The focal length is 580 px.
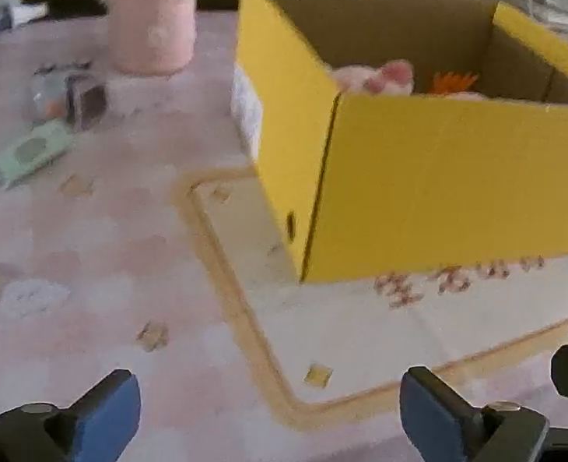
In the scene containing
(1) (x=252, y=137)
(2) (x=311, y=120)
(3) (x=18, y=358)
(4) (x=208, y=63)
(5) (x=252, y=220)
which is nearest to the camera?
(3) (x=18, y=358)

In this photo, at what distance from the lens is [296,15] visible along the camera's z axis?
1.452ft

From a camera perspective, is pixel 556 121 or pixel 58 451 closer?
pixel 58 451

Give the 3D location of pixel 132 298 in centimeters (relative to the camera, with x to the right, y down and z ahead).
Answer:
(-8.2, 3.7, 30.7)

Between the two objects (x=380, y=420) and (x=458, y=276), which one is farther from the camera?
(x=458, y=276)

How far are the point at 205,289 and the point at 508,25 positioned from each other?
14.23 inches

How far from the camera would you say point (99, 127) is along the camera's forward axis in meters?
0.446

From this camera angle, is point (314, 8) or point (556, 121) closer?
point (556, 121)

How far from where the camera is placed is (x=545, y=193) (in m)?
0.338

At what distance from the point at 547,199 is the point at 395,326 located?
0.130m

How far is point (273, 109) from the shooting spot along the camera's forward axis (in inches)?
14.45

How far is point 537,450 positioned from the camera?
0.264 ft

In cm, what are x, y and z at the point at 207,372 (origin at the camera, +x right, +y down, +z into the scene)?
(-3.7, 6.9, 27.7)

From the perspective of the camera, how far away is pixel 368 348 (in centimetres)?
30.2

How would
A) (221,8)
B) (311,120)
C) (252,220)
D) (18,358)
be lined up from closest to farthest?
1. (18,358)
2. (311,120)
3. (252,220)
4. (221,8)

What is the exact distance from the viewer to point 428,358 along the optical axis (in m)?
0.301

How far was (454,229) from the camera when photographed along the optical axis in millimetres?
337

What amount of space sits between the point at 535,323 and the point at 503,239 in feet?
0.192

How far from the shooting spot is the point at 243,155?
436 mm

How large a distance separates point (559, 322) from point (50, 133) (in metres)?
0.371

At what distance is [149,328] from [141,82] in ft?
0.986

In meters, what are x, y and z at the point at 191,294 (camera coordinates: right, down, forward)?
(-0.051, 0.035, 0.316)

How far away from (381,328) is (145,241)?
0.149 metres
